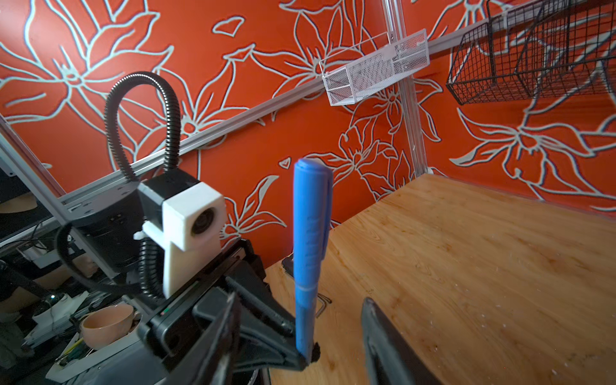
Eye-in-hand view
Does the ray from the fingers go within 0.05 m of the blue pen cap at (311, 226)? Return a boolean. Answer: True
What's the approach-axis offset to the blue pen cap at (311, 226) from the fingertips? Roughly is fine. Answer: Around 0.01 m.
